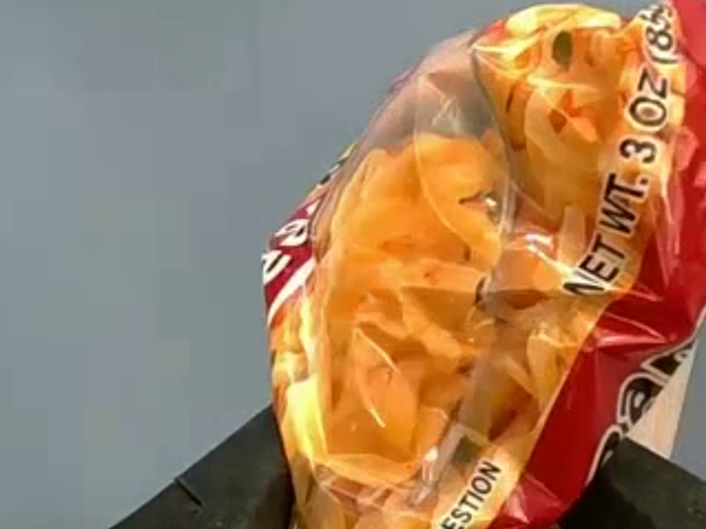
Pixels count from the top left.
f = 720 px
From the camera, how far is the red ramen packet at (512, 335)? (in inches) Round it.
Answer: 3in or so.
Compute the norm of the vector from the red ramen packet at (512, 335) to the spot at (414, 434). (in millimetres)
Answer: Estimated: 15mm.
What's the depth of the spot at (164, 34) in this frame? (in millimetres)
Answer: 275mm from the camera.
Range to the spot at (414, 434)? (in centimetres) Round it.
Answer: Roughly 8cm.
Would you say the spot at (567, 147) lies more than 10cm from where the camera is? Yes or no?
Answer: no
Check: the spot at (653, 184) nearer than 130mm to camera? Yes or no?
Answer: yes
